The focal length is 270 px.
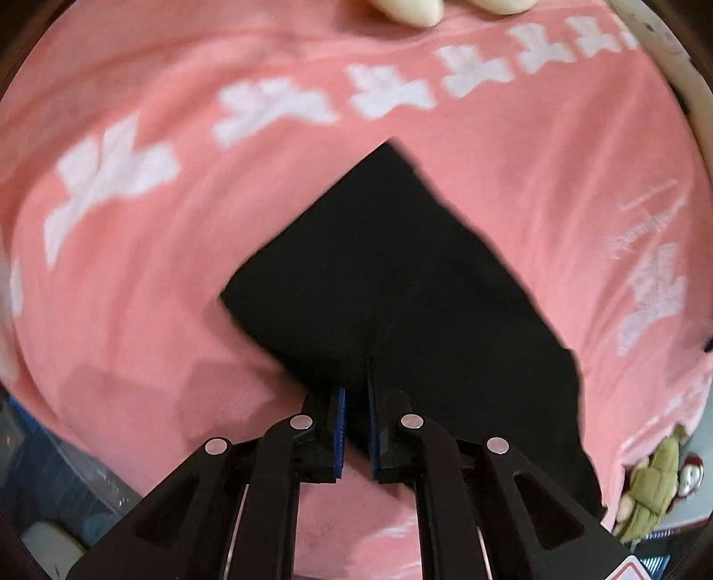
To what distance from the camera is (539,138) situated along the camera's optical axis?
27.6cm

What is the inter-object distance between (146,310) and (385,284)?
130 millimetres

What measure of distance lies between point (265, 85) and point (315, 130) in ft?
0.228

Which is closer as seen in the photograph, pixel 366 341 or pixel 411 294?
pixel 366 341

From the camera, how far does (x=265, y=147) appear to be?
0.165 m

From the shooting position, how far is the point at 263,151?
163mm

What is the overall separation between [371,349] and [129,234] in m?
0.151

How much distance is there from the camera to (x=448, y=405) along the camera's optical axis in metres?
0.152

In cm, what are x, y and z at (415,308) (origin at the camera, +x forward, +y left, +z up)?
(15.8, -3.4, -0.5)

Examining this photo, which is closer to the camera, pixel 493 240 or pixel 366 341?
pixel 366 341

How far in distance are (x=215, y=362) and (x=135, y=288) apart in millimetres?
60

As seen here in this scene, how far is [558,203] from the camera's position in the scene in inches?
12.07

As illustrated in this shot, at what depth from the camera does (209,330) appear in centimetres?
12.7

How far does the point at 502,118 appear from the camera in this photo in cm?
27.3

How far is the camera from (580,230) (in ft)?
1.043

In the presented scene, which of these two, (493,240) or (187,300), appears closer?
(187,300)

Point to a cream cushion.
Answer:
(414, 9)

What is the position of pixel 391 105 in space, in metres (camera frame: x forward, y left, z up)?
(0.246, -0.037, 0.213)
